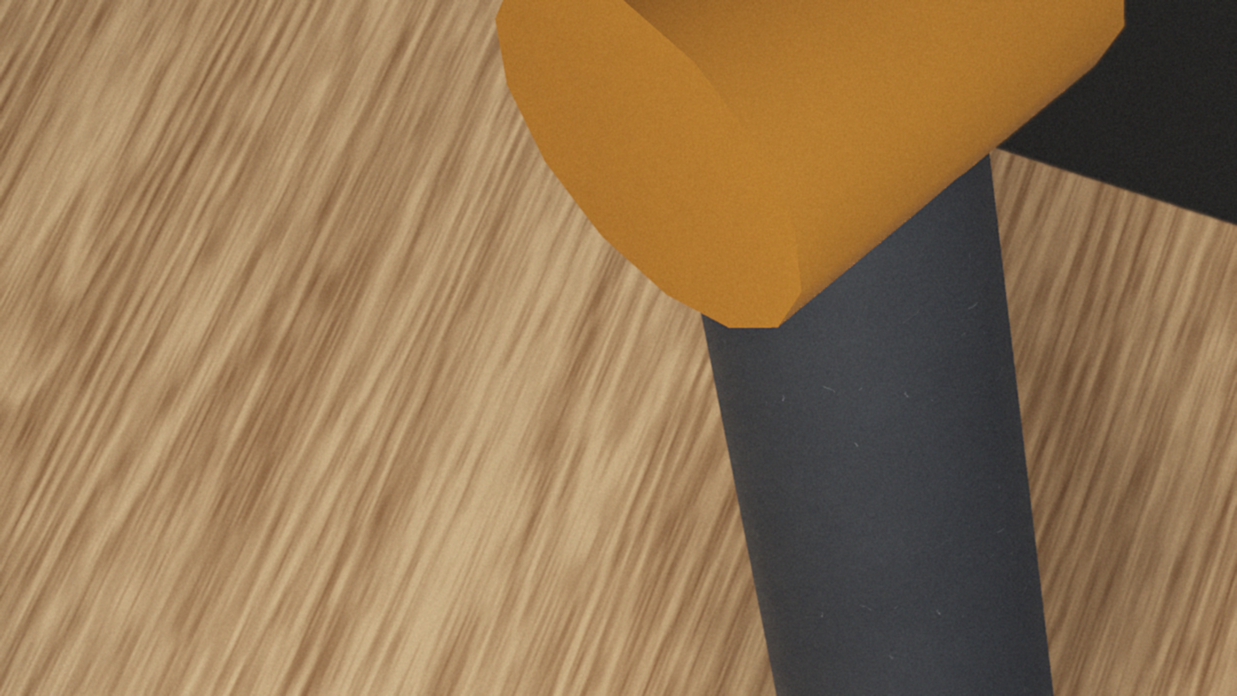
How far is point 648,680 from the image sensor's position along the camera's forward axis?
133.0 centimetres

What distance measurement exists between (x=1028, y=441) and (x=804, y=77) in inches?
21.93

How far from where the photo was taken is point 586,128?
887mm

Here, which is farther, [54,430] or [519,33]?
[54,430]

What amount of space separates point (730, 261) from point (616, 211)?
38mm

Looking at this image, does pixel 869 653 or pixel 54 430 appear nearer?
pixel 869 653

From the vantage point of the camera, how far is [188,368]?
1.381 metres

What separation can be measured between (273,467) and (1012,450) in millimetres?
439

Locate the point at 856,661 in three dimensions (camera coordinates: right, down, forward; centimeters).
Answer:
(5.6, 7.4, 100.0)

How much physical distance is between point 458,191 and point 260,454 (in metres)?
0.120

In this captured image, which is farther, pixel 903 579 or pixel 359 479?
pixel 359 479

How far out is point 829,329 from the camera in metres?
0.912

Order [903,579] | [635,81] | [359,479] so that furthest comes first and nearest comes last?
[359,479], [903,579], [635,81]

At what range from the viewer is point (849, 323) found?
2.983 feet

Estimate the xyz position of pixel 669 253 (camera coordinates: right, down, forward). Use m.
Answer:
(0.011, -0.020, 0.893)

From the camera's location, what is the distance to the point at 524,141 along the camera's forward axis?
4.699ft

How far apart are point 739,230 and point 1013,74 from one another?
67 millimetres

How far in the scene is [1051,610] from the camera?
134.9 centimetres

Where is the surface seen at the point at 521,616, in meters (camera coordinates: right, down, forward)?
(-0.031, 0.085, 1.339)

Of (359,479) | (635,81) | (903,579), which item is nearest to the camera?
(635,81)

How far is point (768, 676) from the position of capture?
4.372 feet

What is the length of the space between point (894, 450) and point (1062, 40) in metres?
0.112

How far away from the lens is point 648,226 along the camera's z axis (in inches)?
35.16
